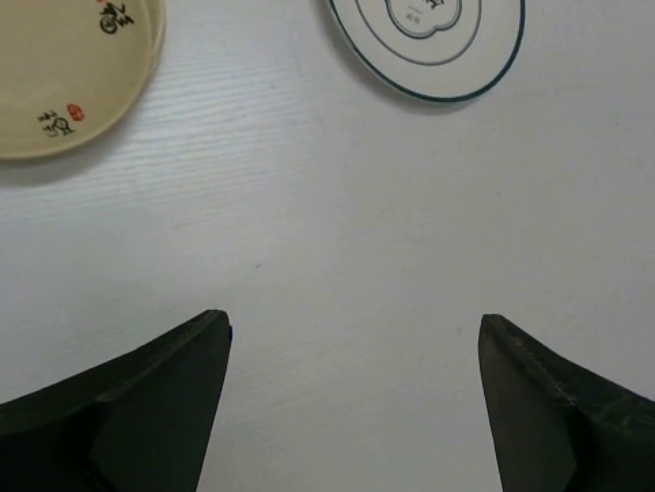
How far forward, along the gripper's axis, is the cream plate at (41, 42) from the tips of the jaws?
Looks like 20.5 cm.
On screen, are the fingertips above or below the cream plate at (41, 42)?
In the picture, the fingertips are below the cream plate at (41, 42).
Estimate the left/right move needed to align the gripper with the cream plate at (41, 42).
That's 18.3 cm to the left.
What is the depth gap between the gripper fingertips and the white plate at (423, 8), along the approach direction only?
The white plate at (423, 8): 33.4 cm.
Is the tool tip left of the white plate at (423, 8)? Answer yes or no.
yes
